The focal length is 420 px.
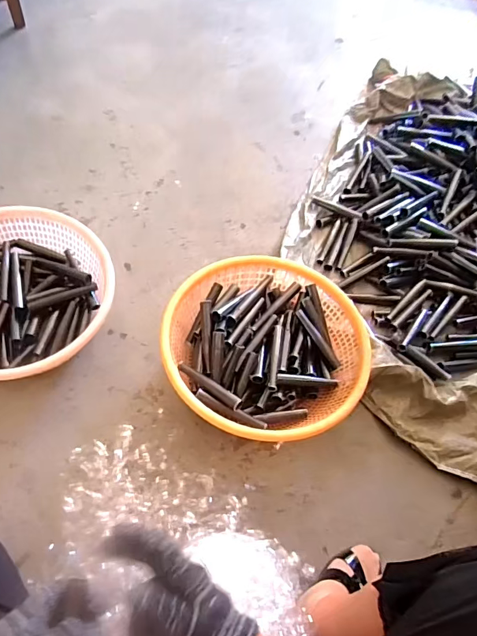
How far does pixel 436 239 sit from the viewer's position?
3.605ft

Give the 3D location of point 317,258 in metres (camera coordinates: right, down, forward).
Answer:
(0.191, -0.134, 1.121)

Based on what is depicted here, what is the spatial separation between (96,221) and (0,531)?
2.482 feet

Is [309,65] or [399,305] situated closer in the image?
[399,305]

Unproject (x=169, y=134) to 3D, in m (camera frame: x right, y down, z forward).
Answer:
(-0.212, -0.513, 1.306)

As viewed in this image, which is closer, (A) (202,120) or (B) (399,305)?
(B) (399,305)

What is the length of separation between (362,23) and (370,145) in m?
0.690

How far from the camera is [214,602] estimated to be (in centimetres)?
31.2

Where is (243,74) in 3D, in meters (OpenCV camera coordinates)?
(0.000, -0.755, 1.501)

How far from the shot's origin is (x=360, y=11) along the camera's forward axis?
178.6 centimetres

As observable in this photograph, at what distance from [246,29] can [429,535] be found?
5.374ft

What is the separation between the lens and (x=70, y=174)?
1.155 meters

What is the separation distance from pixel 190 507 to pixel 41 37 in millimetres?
1550

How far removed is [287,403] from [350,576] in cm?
32.9

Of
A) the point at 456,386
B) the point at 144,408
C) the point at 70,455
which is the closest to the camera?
the point at 70,455

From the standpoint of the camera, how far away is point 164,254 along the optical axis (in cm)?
106.6

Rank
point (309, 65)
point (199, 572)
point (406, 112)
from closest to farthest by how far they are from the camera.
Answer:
point (199, 572), point (406, 112), point (309, 65)

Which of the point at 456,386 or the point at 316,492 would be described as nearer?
the point at 316,492

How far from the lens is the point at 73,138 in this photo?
123.3 cm

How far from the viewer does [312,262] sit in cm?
110.8

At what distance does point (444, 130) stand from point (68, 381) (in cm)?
119.1

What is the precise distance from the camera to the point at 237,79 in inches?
58.35

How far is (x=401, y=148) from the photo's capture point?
1.301 m
